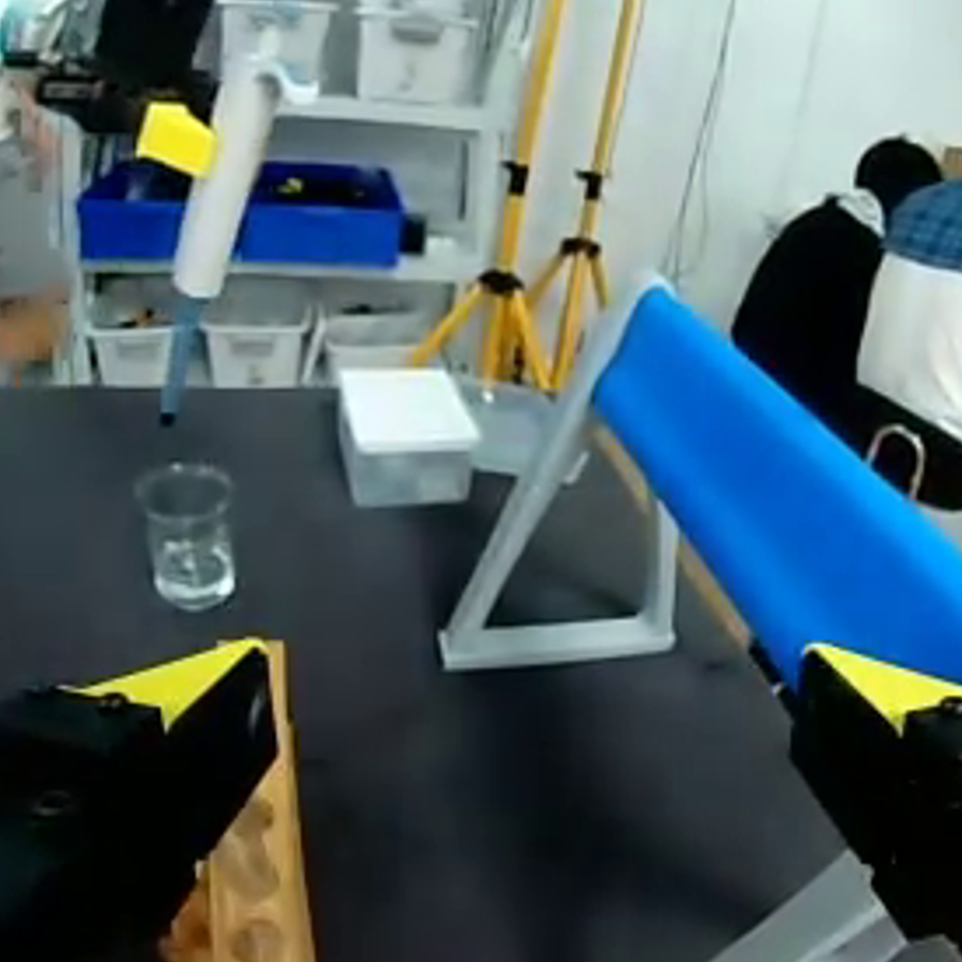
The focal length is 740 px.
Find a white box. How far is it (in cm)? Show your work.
Location: (404, 418)
Edge pixels: (341, 439), (477, 439)
Size in pixels = 477 - 341 = 136 px
Actual size ≈ 11.2 cm
Distance from the camera = focal length * actual size / size in pixels = 740 * 11.2 / 136 = 60.9 cm
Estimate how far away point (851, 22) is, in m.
2.470
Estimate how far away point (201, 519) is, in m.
0.425
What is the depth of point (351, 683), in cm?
43.4
